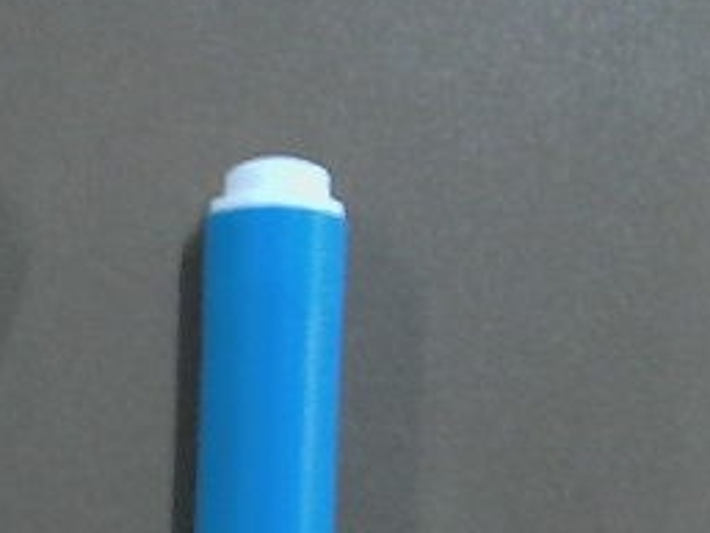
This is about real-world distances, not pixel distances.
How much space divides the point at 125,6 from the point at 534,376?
66 millimetres

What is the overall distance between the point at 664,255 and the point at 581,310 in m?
0.01

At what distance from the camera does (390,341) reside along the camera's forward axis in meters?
0.15

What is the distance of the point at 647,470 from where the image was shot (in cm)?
15.7

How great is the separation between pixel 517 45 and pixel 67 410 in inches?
2.73

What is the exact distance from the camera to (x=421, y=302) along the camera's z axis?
155 millimetres

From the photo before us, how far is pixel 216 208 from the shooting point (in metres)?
0.14

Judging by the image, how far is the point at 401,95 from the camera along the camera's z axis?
15.8 cm

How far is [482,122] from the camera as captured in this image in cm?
15.9

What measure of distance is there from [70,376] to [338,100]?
46mm

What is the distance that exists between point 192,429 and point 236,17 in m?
0.05

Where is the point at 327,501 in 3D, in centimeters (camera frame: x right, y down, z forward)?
(-0.3, 2.6, 14.1)

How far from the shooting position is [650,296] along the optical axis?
0.524ft

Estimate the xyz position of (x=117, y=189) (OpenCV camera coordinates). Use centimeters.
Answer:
(-2.8, -0.9, 15.1)

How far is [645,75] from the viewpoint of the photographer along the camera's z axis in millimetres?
163

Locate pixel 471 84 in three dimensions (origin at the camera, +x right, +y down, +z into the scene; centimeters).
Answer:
(1.3, -2.2, 15.9)

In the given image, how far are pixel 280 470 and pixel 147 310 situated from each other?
2.7cm

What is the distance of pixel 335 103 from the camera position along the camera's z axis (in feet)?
0.51
